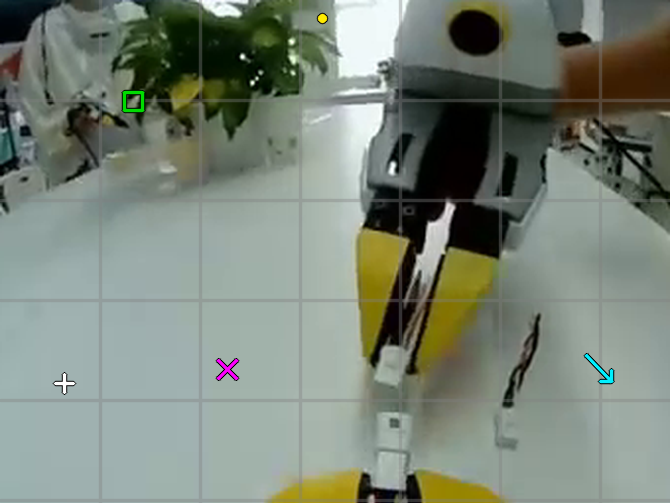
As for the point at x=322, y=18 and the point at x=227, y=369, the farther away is the point at x=322, y=18.
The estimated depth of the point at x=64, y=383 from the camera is 0.206 m.
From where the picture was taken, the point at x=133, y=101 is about 0.630 m away.
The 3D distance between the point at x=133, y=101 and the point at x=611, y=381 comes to 0.748 m.
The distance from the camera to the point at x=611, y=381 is 0.160 m.
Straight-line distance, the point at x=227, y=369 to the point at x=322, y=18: 5.033 m.
